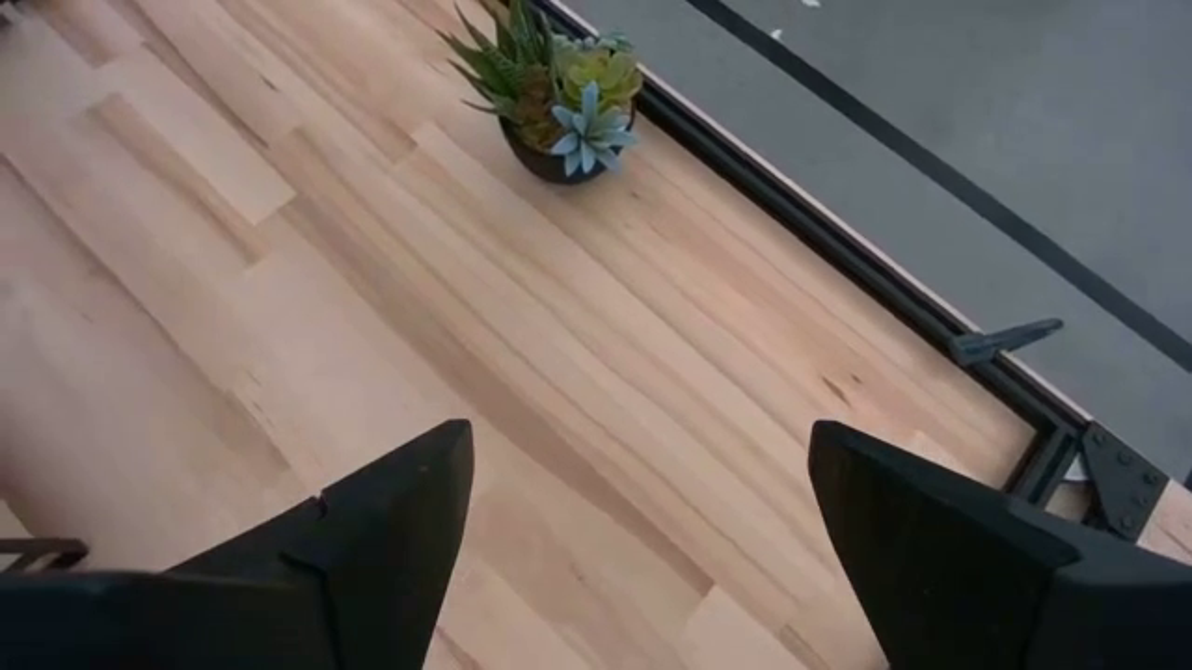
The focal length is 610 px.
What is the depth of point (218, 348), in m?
0.425
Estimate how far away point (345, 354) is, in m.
0.432
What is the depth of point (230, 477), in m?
0.397
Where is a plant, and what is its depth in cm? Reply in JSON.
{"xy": [598, 129], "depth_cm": 41.1}
